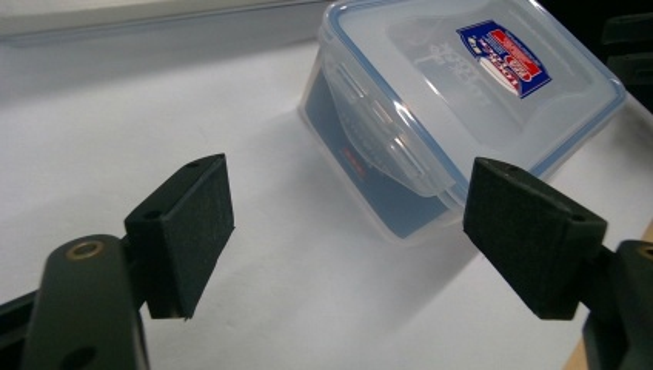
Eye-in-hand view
Which object, the surface at (647,215) or the surface at (624,110), has more distance to the camera?

The surface at (624,110).

Looking at this photo, what's the depth of the surface at (627,28)? [inches]

13.1 inches.

Checking: how far is the surface at (170,173) from my camera right now? [inches]

6.4 inches.

Distance of the surface at (170,173) relative to the surface at (34,91)? [inches]

2.9 inches.

Distance between the surface at (627,28) and the surface at (103,68) please
[inches]

17.9 inches.

Please report how much more distance separates the camera from the surface at (502,332) than from the surface at (34,91). [inches]

1.0 inches.

